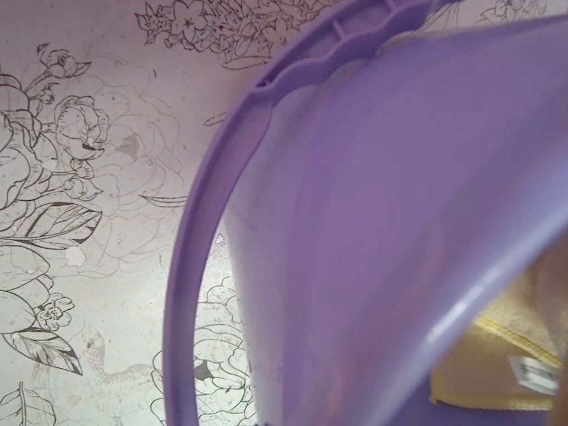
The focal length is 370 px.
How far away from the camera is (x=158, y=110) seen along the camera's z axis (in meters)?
0.22

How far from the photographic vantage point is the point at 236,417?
28.1cm

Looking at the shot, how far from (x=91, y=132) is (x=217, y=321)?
0.452 ft

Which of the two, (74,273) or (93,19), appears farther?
(74,273)

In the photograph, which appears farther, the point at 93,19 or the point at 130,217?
the point at 130,217

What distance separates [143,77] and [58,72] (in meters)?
0.04

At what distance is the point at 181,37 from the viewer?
21.2 centimetres

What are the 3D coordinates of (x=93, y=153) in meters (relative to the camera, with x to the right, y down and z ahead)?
(-0.110, -0.031, 0.214)

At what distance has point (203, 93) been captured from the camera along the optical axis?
8.73 inches

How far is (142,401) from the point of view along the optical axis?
257 millimetres

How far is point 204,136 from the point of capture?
0.744ft

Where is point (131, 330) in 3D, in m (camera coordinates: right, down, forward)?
(-0.103, 0.075, 0.243)

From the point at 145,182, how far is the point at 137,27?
0.08 meters

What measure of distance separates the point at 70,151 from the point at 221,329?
0.469 ft

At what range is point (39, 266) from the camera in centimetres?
22.0

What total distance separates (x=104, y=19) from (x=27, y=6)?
3.6 cm

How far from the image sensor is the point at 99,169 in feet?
0.71

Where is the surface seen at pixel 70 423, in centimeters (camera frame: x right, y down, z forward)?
(-15.0, 13.8, 24.7)

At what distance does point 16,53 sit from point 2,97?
2.2 cm

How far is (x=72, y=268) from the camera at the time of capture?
22.5cm
